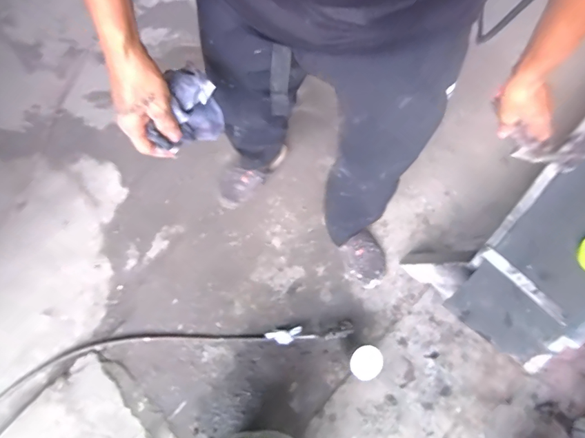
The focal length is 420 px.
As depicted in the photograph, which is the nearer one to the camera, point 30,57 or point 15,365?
point 15,365

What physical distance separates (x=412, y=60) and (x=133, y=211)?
1059mm

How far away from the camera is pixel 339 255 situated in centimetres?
125.3

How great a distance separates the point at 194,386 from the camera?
1.124 metres

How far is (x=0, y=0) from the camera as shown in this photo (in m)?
1.550

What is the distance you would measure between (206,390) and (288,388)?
214mm

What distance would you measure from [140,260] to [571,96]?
4.649ft

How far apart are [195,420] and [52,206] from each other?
755 millimetres

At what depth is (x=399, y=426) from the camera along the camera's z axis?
104.8 cm

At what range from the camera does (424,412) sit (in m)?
1.058

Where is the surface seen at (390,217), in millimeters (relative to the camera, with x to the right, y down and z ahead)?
(298, -5, 1264)

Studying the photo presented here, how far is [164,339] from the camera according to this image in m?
1.163

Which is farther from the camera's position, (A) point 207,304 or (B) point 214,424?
(A) point 207,304

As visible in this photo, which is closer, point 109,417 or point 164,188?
point 109,417

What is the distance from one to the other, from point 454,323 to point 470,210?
33.6 cm

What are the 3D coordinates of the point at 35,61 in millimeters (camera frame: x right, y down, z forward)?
(-841, -518, 1436)

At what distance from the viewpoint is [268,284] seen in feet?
3.967

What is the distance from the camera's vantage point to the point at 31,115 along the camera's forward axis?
1.407 meters

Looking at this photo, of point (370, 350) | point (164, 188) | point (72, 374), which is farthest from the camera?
point (164, 188)

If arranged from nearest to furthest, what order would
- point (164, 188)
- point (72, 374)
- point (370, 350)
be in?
point (370, 350), point (72, 374), point (164, 188)

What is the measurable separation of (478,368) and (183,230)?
3.013ft

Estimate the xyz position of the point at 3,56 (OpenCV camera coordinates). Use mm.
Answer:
(-954, -537, 1451)

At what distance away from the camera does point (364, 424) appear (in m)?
1.062
